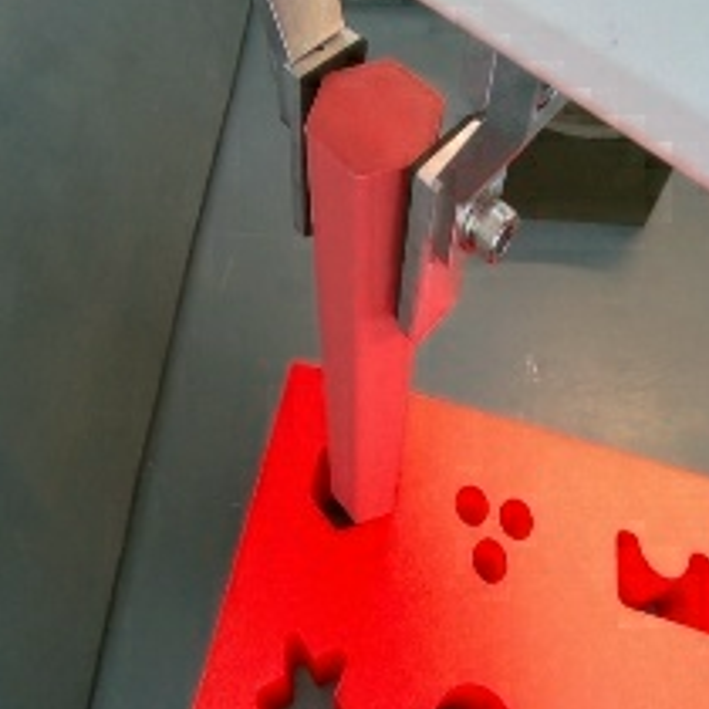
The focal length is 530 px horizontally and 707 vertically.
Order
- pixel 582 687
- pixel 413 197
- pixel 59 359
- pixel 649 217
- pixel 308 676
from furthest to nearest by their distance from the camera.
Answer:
pixel 649 217 > pixel 59 359 > pixel 308 676 > pixel 582 687 > pixel 413 197

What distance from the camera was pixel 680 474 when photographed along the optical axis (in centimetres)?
25.3

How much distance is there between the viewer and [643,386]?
0.33 m

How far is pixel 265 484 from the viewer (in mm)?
244

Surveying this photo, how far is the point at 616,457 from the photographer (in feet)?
0.84

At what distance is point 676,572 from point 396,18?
42.7 cm

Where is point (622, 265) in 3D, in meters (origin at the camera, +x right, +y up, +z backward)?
(0.189, 0.047, -0.377)

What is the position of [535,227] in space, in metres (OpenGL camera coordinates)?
(0.132, 0.070, -0.391)

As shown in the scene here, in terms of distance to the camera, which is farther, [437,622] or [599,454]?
[599,454]

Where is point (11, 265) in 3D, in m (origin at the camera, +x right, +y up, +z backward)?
(-0.175, 0.034, -0.263)

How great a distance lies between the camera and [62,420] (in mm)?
264

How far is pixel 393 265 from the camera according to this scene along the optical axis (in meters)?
0.14

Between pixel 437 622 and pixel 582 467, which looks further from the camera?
pixel 582 467

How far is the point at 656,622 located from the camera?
8.77 inches

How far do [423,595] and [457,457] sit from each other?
5.3cm

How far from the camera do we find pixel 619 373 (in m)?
0.34

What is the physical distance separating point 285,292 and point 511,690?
0.23m

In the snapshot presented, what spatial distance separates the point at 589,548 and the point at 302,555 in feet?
0.42

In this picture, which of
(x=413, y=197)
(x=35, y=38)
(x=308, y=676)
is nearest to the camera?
(x=413, y=197)

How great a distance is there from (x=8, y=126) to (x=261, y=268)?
0.16m

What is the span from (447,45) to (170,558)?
0.41 meters

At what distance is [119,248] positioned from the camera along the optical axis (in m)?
0.32

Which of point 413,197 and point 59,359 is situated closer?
point 413,197
